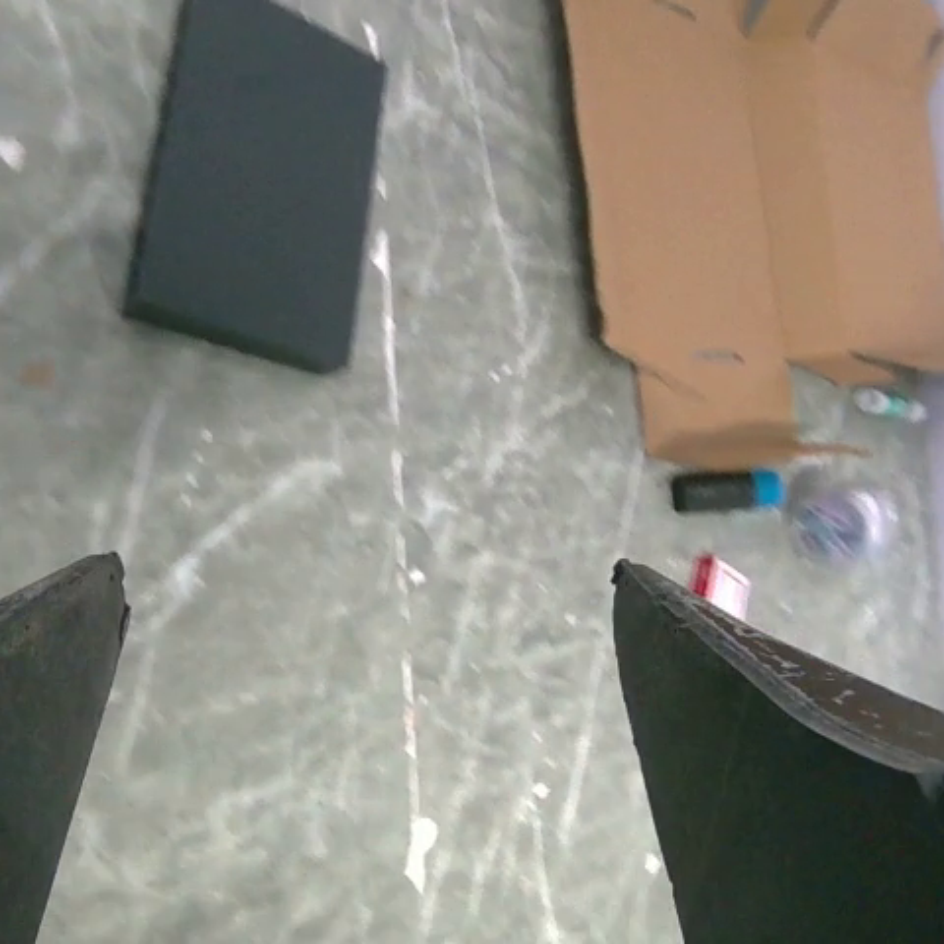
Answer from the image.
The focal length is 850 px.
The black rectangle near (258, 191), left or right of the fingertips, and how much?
left: 5.7 cm
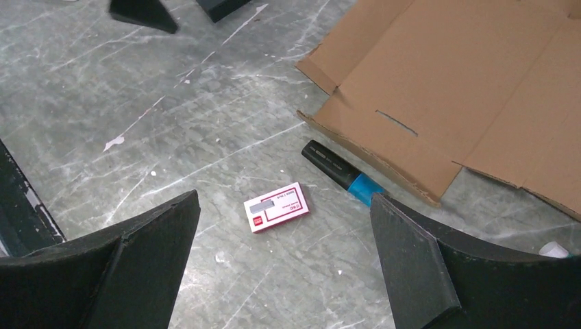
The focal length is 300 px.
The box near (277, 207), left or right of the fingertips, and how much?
left: 1.6 cm
